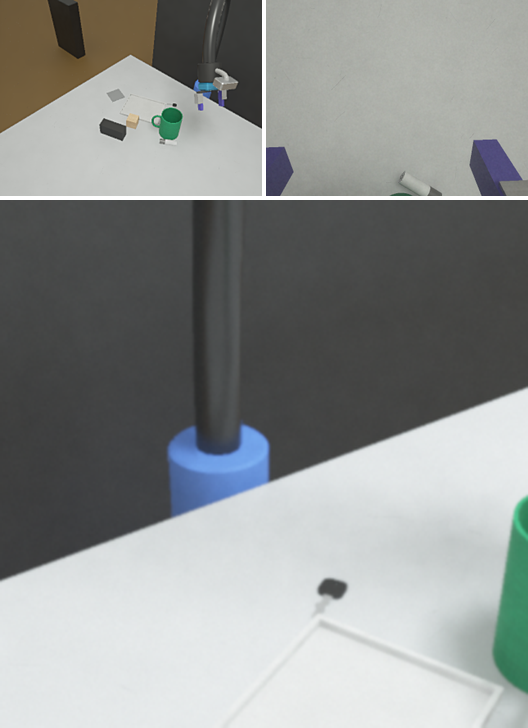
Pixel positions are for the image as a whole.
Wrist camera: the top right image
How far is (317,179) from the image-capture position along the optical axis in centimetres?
32.6

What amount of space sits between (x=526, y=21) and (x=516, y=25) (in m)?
0.027

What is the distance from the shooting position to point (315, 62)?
0.354 m

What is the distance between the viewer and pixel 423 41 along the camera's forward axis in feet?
1.286

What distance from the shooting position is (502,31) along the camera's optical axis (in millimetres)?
425

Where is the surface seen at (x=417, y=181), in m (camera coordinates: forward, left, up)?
(0.330, -0.032, -0.130)

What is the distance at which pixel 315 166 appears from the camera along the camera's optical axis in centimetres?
32.8

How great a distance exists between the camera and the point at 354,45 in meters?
0.370

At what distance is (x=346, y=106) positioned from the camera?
351 mm

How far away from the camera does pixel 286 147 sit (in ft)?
1.070

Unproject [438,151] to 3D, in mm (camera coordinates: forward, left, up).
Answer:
(363, -72, -92)

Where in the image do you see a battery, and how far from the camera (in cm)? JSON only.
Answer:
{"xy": [420, 188], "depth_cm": 32.7}

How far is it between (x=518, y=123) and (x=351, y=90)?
12.40 inches

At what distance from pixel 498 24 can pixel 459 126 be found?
22.7 cm
